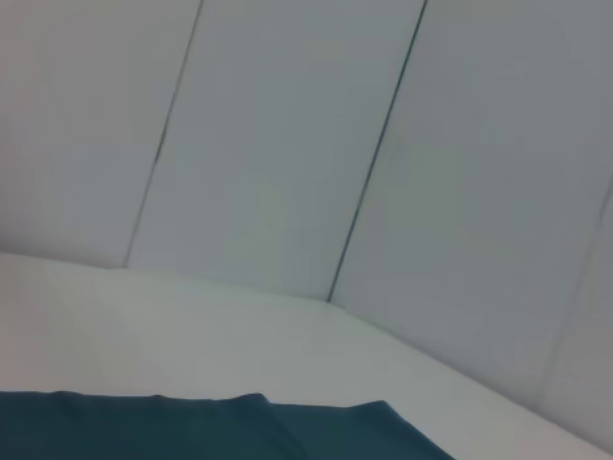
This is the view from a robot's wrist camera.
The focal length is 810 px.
Let me check the distance from the spot at pixel [350, 344] to the spot at pixel [515, 146].
[A] 35.0 centimetres
[B] 16.0 centimetres

A

Camera-to-spot at pixel [47, 134] range?
[A] 94.9 centimetres
[B] 163.8 centimetres
[C] 55.0 centimetres
[D] 282.7 centimetres

A

Could you tell me how far apart the spot at pixel [108, 76] and the spot at pixel [504, 390] really are?
[A] 65.1 centimetres
[B] 157.3 centimetres
[C] 244.4 centimetres
[D] 101.2 centimetres

A

i need the depth for the spot at pixel [504, 390]
[A] 109.2 centimetres
[B] 169.7 centimetres

A

Give the range difference of the spot at pixel [350, 344] relative to the spot at pixel [100, 17].
[A] 4.3 centimetres
[B] 14.5 centimetres
[C] 7.8 centimetres

B

Can you tell me whether the spot at pixel [108, 76] or the spot at pixel [515, 146] is closer to the camera?
[A] the spot at pixel [515, 146]
[B] the spot at pixel [108, 76]

B

Distance, the spot at pixel [370, 321] to the spot at pixel [100, 17]?
[A] 36.9 centimetres
[B] 61.5 centimetres

B

Depth of the spot at pixel [370, 321] from the viewer?
[A] 126.7 centimetres
[B] 85.2 centimetres

A

